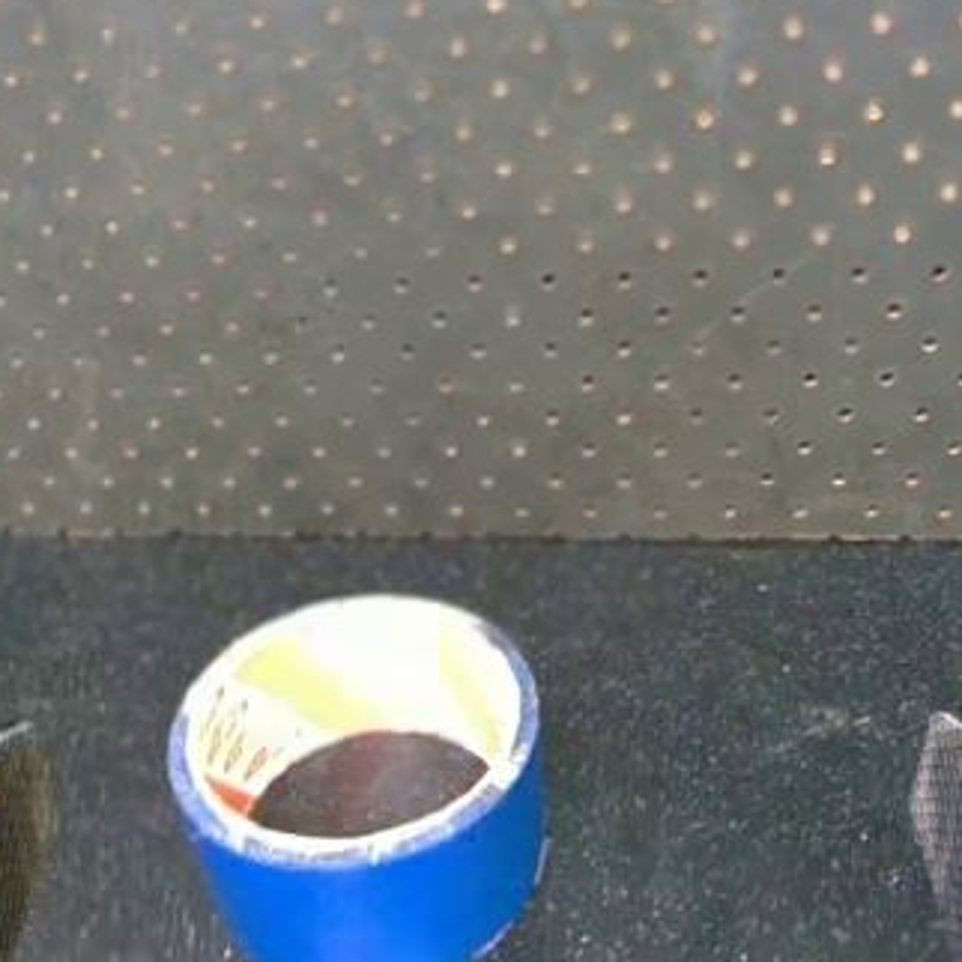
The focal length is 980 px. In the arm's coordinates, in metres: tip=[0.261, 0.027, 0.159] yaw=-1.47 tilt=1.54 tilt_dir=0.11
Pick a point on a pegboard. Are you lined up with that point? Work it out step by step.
Pegboard: at (861, 210)
Going straight down, the gripper lands: below the image
Offset right in the image ≈ 0.115 m
Offset up in the image ≈ 0.239 m
Image right, in the arm's axes = (cos(yaw), sin(yaw)) = (cos(-1.47), sin(-1.47)) = (0.101, -0.995)
Image up, in the arm's axes = (-sin(yaw), cos(yaw)) = (0.995, 0.101)
Move = offset right × image right + offset up × image up = 0.115 × (0.101, -0.995) + 0.239 × (0.995, 0.101) = (0.249, -0.090) m
Target = tip + move = (0.261, 0.027) + (0.249, -0.090) = (0.510, -0.063) m
Length of the move = √(0.249² + (-0.090)²) = 0.265 m
Lined up (within 0.02 m)? 0.265 ≥ 0.02, so no
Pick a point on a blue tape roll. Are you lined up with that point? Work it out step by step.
Blue tape roll: at (410, 891)
Going straight down, the gripper lands: below the image
Offset right in the image ≈ -0.025 m
Offset up in the image ≈ 0.062 m
Image right, in the arm's axes = (cos(yaw), sin(yaw)) = (cos(-1.47), sin(-1.47)) = (0.101, -0.995)
Image up, in the arm's axes = (-sin(yaw), cos(yaw)) = (0.995, 0.101)
Move = offset right × image right + offset up × image up = -0.025 × (0.101, -0.995) + 0.062 × (0.995, 0.101) = (0.059, 0.031) m
Target = tip + move = (0.261, 0.027) + (0.059, 0.031) = (0.320, 0.058) m
Length of the move = √(0.059² + 0.031²) = 0.067 m
Lined up (within 0.02 m)? 0.067 ≥ 0.02, so no
